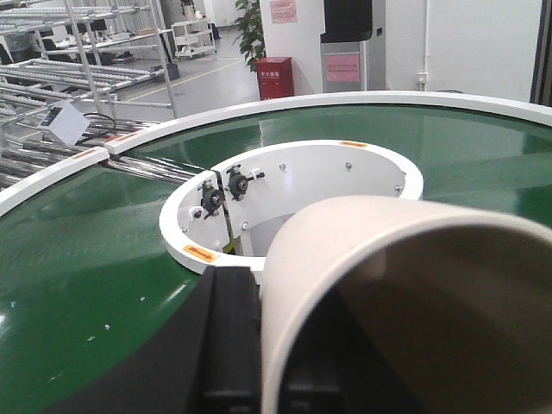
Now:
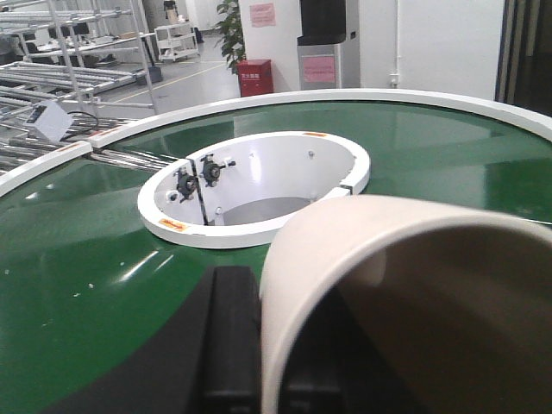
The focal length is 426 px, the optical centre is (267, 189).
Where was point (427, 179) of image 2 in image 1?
[490, 201]
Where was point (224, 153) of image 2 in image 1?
[252, 164]
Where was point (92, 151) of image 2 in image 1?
[109, 158]
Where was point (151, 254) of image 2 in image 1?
[178, 289]
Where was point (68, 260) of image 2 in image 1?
[82, 291]
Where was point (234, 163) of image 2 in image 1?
[262, 174]
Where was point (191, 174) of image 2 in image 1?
[217, 188]
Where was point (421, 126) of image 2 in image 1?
[472, 135]
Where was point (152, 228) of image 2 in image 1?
[175, 254]
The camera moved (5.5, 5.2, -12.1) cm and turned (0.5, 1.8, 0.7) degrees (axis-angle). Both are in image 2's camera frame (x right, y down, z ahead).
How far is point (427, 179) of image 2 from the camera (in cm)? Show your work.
Match in image 1: (490, 201)
Lens distortion: small
With the camera's turn undone = (490, 201) rotated by (-0.5, -1.8, -0.7) degrees = (473, 202)
Parallax in x = 473 - 427 = 46 px
Pixels from centre = 473 - 267 = 206 px
Depth = (focal length * move right - pixels from centre * move ahead) / parallax = (426 * 5.5 - 206 * (-12.1)) / 46 = (2343 - (-2492.6)) / 46 = 4835.6 / 46 = 105.1 cm
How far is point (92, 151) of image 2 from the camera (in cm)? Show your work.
Match in image 1: (109, 158)
Lens distortion: small
With the camera's turn undone = (109, 158) rotated by (-0.5, -1.8, -0.7) degrees = (93, 163)
Parallax in y = 163 - 151 = 12 px
Pixels from centre = 163 - 189 = -26 px
Depth = (focal length * move down - pixels from centre * move ahead) / parallax = (426 * 5.2 - (-26) * (-12.1)) / 12 = (2215.2 - 314.6) / 12 = 1900.6 / 12 = 158.4 cm
